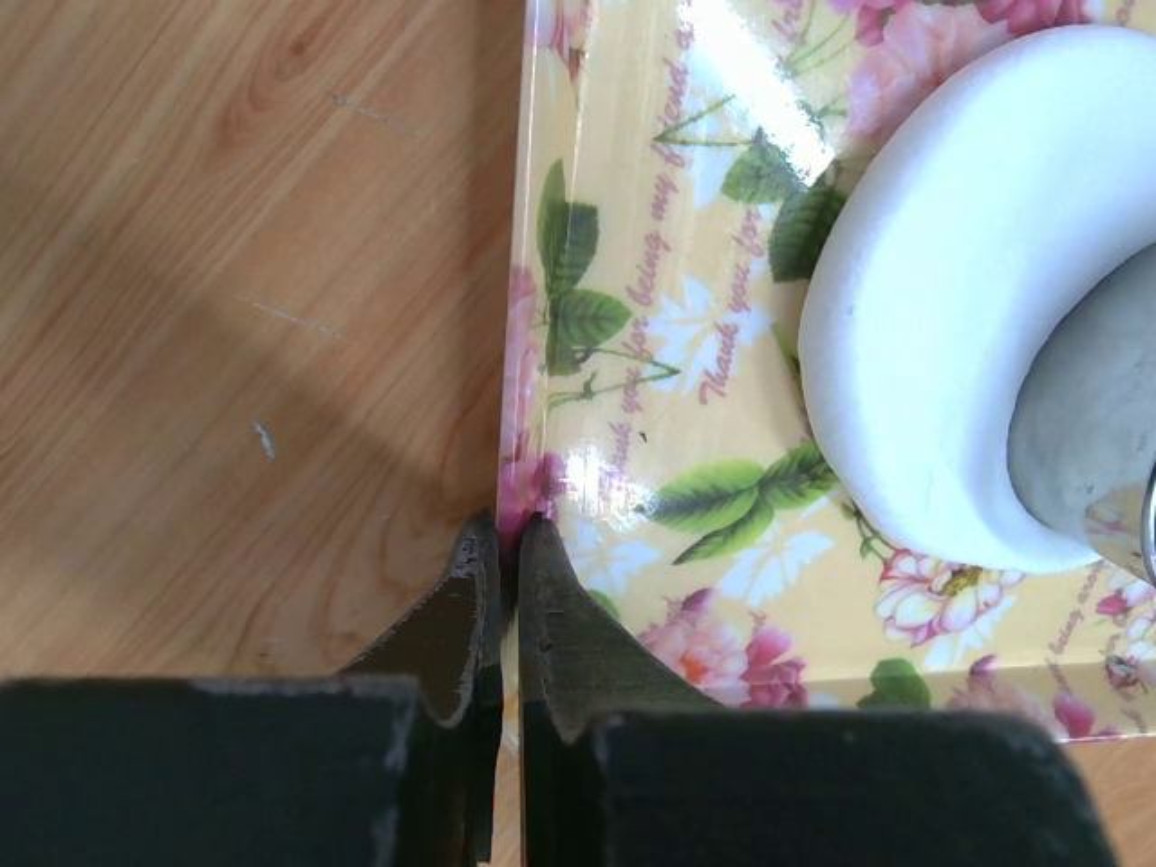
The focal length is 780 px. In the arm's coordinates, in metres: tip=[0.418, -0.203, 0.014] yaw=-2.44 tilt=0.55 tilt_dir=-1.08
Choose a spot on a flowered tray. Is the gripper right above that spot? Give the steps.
Flowered tray: pixel (716, 109)
Spot straight below the gripper: (510, 529)
Error right in the picture ≈ 0.031 m
Error up in the picture ≈ 0.076 m
Picture right, in the arm's axes = (cos(yaw), sin(yaw)) = (cos(-2.44), sin(-2.44)) = (-0.764, -0.645)
Picture up, in the arm's axes = (-sin(yaw), cos(yaw)) = (0.645, -0.764)
Move = error right × picture right + error up × picture up = 0.031 × (-0.764, -0.645) + 0.076 × (0.645, -0.764) = (0.025, -0.078) m
New position = tip + move = (0.418, -0.203) + (0.025, -0.078) = (0.443, -0.281) m
Distance to move = √(0.025² + (-0.078)²) = 0.082 m
Lined up (within 0.02 m)? 0.082 ≥ 0.02, so no
